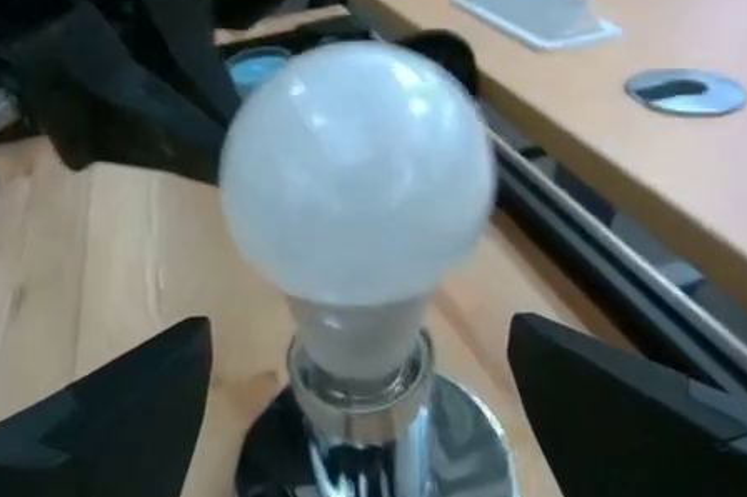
Determine how far the end effector tips are from the white lightbulb. Report lengths in mm. Digits only.
35
